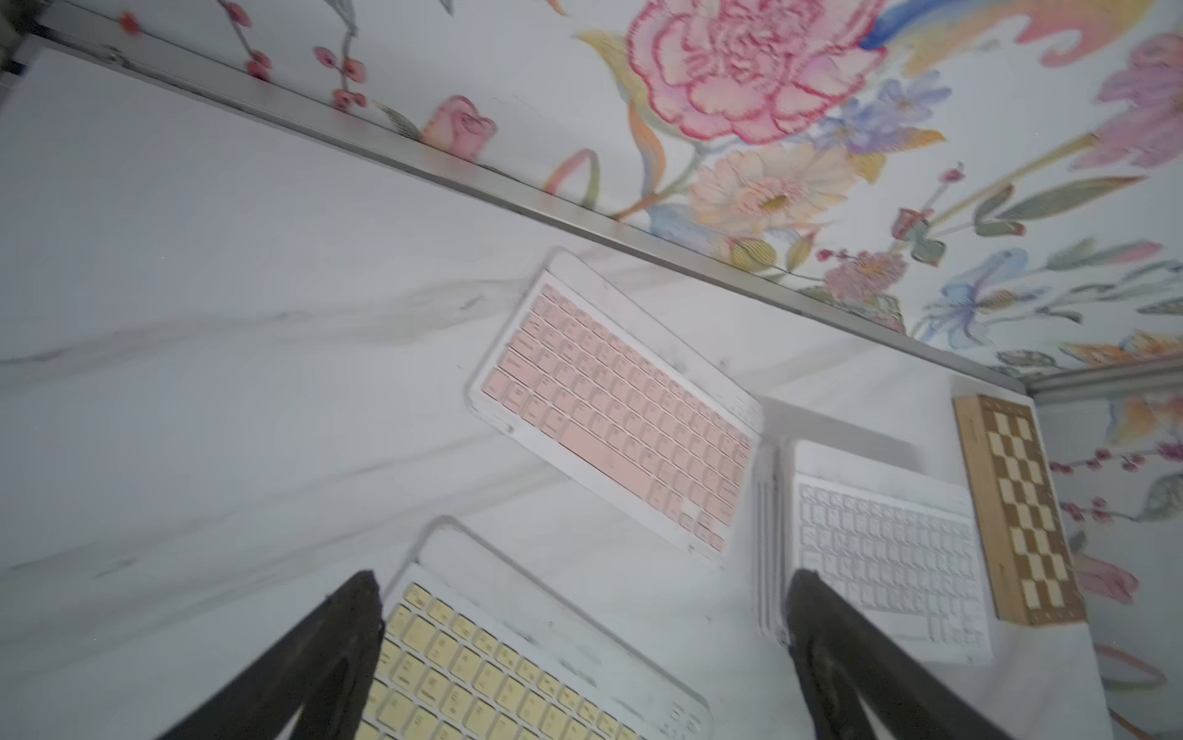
[request] For a two-finger grasp, how wide is the pink-keyed keypad near (569,376)? (in m) Round it. Tell me briefly.
[reply] Around 0.10 metres across.
[request] Length of the pink-keyed keypad near (569,376)? (in m) Round it. Tell me briefly.
[reply] Probably 0.23 metres.
[request] How far apart, point to point, are the brown-and-cream chessboard near (1029,561) and the pink-keyed keypad near (569,376)? (in m) Round it. Tell me briefly.
[reply] About 0.58 metres apart.
[request] From the camera's point of view, is the brown-and-cream chessboard near (1029,561) or the pink-keyed keypad near (569,376) farther away? Answer in a sentence.
[reply] The brown-and-cream chessboard is more distant.
